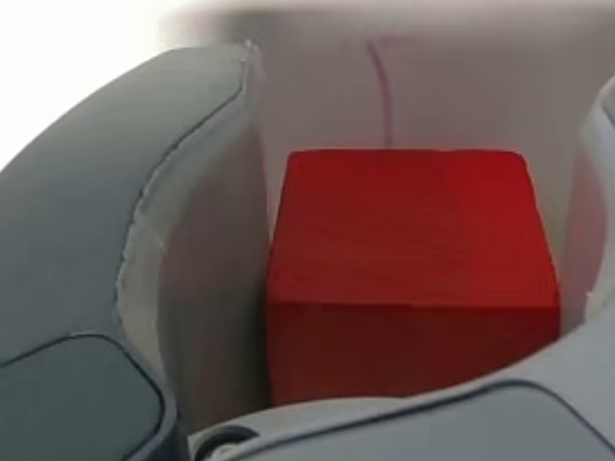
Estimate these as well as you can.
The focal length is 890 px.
Compare the depth of the surface at (114, 3) and the small red cube near (408, 265). Which is farther?
The surface at (114, 3).
what depth is the surface at (55, 416) at
Roughly is fine. Don't use digits.
Seven centimetres.
Find the distance between the surface at (435, 53) and the camera. Roughly is fine. Don't use digits.
Fifteen centimetres.
Need depth of the surface at (527, 297) from the camera. Roughly is fine. Don't use digits.
Eleven centimetres.
Can you tell if the surface at (102, 301) is more than 10 centimetres away from the camera? True or false?
False.
